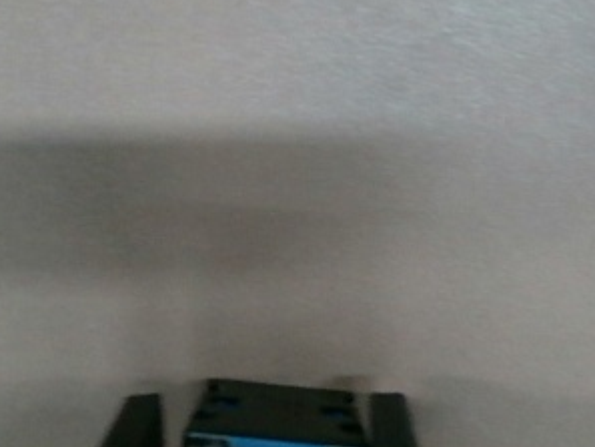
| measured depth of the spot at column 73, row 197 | 16.3 cm |
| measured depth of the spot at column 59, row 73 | 15.9 cm |
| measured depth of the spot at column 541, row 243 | 16.3 cm |
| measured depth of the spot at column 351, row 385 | 16.8 cm |
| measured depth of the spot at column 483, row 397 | 16.8 cm |
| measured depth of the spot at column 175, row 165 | 16.1 cm |
